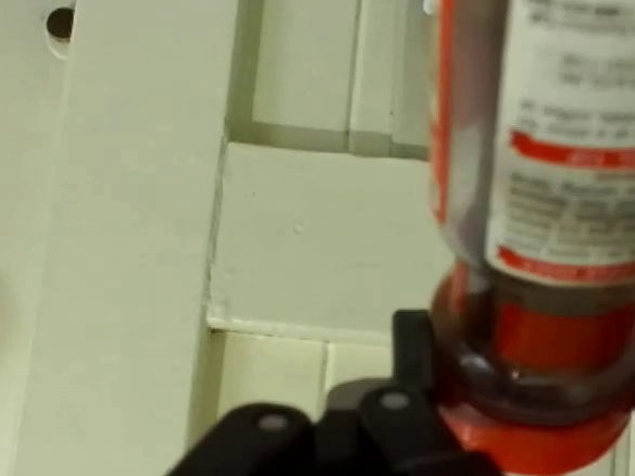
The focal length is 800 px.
Quick one: depth of the bottle near (x=610, y=123)?
A: 9.5 centimeters B: 6.1 centimeters
A
nearer the camera? point (x=579, y=84) or point (x=518, y=398)
A: point (x=518, y=398) B: point (x=579, y=84)
B
Let me know how far beyond point (x=348, y=397) point (x=66, y=410) sits along the viewing direction.
A: 26.2 centimeters B: 41.0 centimeters C: 100.8 centimeters D: 64.3 centimeters
A
Which of point (x=545, y=29) or point (x=550, y=337) is the shorter distance from the camera?
A: point (x=545, y=29) B: point (x=550, y=337)
A
depth from camera for point (x=78, y=334)
A: 23.9 centimeters B: 40.5 centimeters
B
Distance of the bottle near (x=610, y=123) relative to point (x=66, y=410)?
A: 24.9 centimeters B: 35.6 centimeters C: 50.9 centimeters
B
